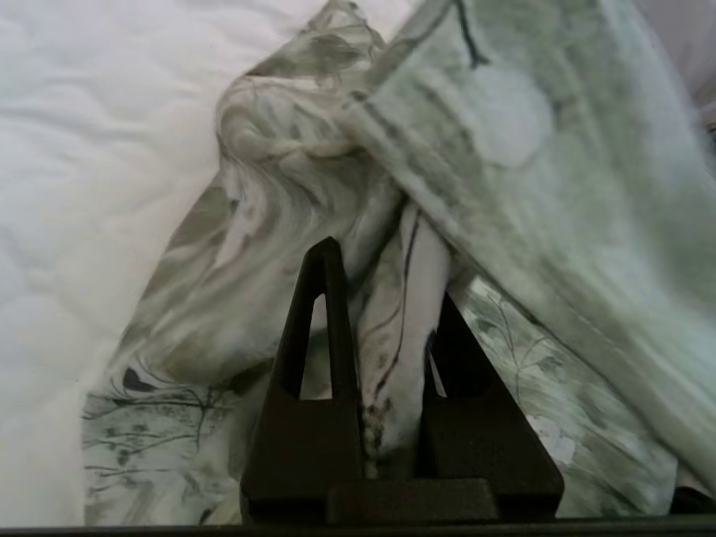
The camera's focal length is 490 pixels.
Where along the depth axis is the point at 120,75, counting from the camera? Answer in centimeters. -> 36.1cm
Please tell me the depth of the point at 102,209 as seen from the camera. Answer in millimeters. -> 320mm
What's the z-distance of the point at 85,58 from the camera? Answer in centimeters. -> 36.1cm
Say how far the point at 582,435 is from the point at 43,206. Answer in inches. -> 16.1in
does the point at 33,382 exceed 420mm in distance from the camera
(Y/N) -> N
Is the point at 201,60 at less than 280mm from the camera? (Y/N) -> N
